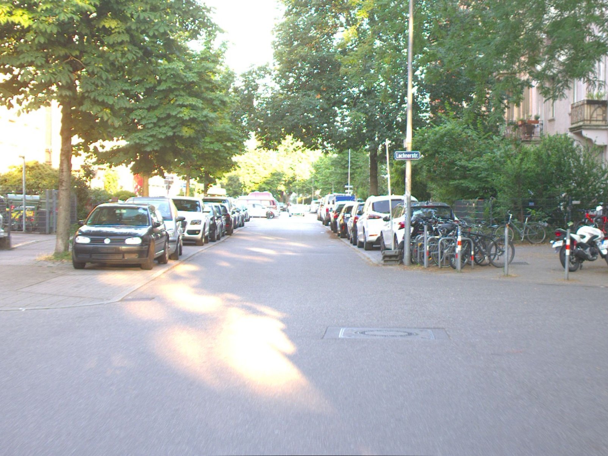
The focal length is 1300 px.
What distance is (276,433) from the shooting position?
27.0 feet

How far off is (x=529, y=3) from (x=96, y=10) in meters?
9.72

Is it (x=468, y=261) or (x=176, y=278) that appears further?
(x=468, y=261)

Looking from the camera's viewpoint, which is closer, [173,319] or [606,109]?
[173,319]

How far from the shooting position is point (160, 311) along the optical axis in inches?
668

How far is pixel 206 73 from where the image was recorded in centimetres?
4620

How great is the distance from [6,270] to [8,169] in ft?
135

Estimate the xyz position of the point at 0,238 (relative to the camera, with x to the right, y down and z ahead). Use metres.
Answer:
(-8.50, 0.28, 36.50)

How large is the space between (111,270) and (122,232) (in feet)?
3.73

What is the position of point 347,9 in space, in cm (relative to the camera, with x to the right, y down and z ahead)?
(191, -959, 5740)

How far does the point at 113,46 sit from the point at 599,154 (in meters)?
18.9

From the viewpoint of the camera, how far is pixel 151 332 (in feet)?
45.6

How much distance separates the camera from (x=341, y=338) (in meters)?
13.3

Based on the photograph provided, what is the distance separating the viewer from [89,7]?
92.1 feet

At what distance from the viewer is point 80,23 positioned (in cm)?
2912

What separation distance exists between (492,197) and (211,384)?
37.8 m

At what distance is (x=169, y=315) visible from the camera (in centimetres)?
1620

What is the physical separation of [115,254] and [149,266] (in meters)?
0.85

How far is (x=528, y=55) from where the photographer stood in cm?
3148

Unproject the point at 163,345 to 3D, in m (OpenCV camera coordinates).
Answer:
(-1.37, 1.13, 12.68)

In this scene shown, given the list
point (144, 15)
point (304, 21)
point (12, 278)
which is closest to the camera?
point (12, 278)

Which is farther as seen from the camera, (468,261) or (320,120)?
(320,120)

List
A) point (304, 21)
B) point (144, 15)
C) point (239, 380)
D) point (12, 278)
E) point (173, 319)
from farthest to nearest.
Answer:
point (304, 21) > point (144, 15) > point (12, 278) > point (173, 319) > point (239, 380)
